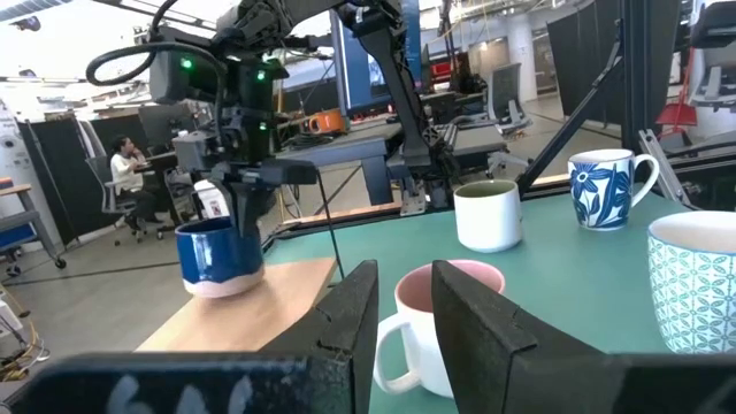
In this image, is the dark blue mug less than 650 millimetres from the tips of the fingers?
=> yes
